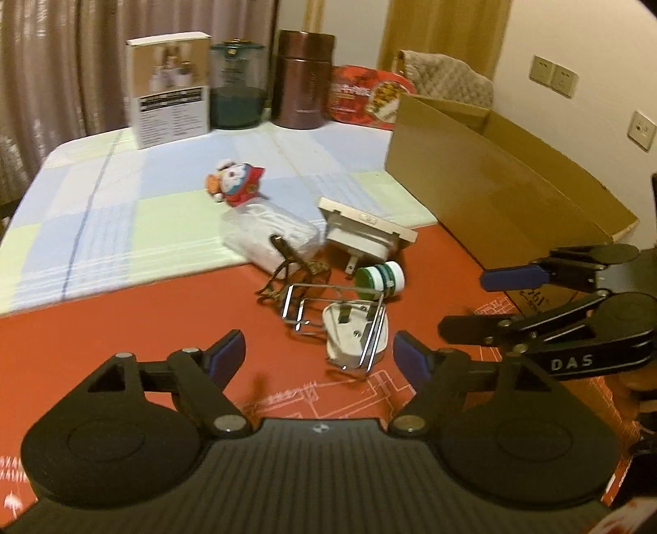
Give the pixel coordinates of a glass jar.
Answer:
(236, 82)

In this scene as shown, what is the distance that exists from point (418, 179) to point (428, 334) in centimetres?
23.3

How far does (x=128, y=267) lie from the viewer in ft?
0.831

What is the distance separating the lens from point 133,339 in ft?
0.667

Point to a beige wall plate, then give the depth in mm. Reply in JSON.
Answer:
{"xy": [366, 234], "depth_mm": 257}

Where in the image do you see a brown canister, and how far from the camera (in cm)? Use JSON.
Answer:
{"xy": [304, 80], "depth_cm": 49.1}

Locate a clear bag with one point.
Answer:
(254,227)

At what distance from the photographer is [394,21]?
567 mm

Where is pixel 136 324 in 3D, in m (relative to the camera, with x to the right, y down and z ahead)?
(-0.149, 0.051, 0.214)

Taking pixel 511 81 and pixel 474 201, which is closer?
pixel 474 201

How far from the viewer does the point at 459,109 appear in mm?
425

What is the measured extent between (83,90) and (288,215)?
1.319 metres

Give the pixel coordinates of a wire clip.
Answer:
(312,304)

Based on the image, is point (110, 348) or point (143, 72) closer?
point (110, 348)

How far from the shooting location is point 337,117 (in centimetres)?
60.3

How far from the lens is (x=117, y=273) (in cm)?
24.5

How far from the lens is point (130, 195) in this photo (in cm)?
33.3

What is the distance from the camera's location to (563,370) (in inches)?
3.83

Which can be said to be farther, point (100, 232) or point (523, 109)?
point (523, 109)

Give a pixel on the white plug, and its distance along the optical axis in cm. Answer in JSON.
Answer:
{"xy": [355, 335], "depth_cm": 21.8}

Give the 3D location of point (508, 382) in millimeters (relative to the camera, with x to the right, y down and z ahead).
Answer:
(52, 34, 69)

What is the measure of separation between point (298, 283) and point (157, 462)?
19.7 cm

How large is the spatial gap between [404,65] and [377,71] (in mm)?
133
